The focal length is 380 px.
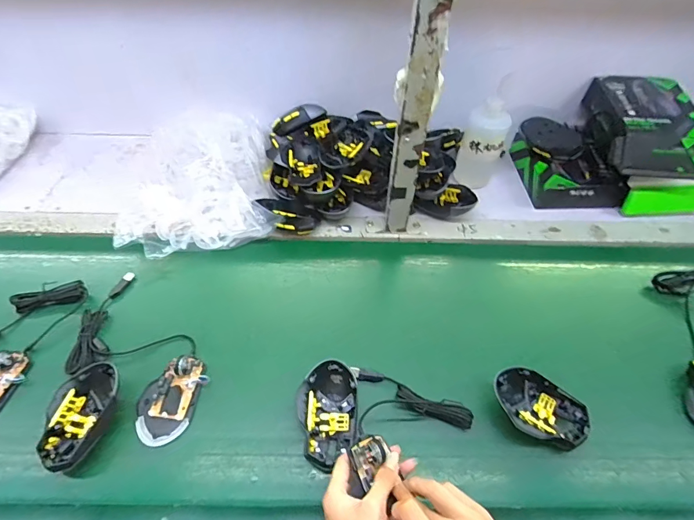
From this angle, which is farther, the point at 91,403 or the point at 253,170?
the point at 253,170

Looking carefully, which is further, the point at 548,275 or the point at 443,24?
the point at 548,275

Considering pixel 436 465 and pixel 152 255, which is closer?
pixel 436 465

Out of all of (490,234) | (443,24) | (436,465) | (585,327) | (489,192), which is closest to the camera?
(443,24)

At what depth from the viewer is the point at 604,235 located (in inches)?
27.59

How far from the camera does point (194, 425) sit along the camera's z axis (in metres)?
0.486

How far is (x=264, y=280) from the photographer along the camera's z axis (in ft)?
2.059

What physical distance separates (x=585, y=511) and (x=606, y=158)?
1.872ft

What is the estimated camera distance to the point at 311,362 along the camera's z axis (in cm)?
56.2

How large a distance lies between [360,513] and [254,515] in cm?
14.4

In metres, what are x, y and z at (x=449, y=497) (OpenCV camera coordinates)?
(0.097, 0.225, 0.366)

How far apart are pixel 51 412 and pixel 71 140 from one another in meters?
0.598

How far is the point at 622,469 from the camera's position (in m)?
0.467

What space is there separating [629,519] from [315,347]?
425mm

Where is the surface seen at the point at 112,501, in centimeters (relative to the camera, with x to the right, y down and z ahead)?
(-26.3, 27.2, 43.3)

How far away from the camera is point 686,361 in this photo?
53.5 centimetres

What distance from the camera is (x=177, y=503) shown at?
435 millimetres

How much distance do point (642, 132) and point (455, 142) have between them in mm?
305

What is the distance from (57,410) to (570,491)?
2.019ft

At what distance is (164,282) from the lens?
24.45 inches

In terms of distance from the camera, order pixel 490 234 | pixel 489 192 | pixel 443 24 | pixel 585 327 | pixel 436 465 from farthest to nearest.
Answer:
pixel 489 192 > pixel 490 234 > pixel 585 327 > pixel 436 465 > pixel 443 24

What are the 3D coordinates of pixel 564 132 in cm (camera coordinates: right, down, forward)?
(40.9, -24.1, 72.5)

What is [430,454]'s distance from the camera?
1.567 feet
